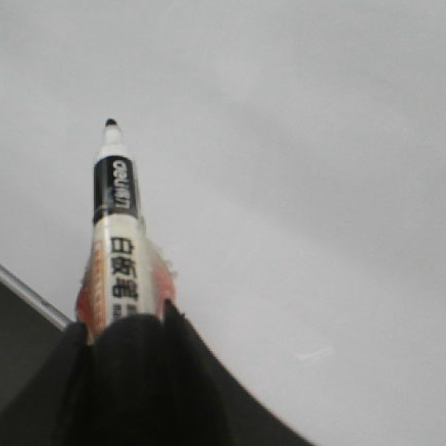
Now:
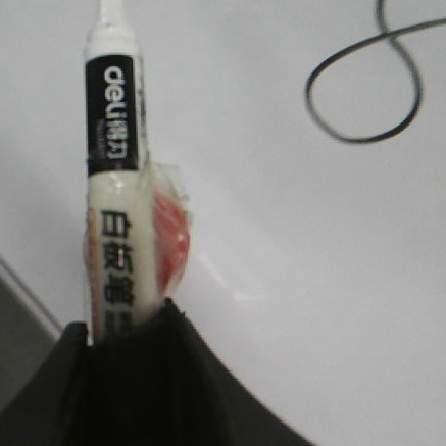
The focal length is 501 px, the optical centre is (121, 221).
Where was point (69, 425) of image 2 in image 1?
on the gripper
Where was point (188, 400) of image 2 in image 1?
on the gripper
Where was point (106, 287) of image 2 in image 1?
moved
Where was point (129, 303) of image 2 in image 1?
moved
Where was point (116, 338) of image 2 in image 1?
on the gripper
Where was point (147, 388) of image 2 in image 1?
on the gripper
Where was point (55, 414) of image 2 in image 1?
on the gripper
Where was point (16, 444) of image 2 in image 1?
on the gripper
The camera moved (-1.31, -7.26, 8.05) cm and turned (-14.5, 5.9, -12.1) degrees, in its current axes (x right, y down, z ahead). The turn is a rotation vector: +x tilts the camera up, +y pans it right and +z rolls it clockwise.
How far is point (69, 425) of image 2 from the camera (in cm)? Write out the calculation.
In image 1: it moves with the camera, so can't triangulate
Depth by eye ~ 7.5 cm
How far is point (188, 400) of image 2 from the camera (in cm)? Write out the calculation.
In image 1: it moves with the camera, so can't triangulate
Depth by eye ~ 8.3 cm
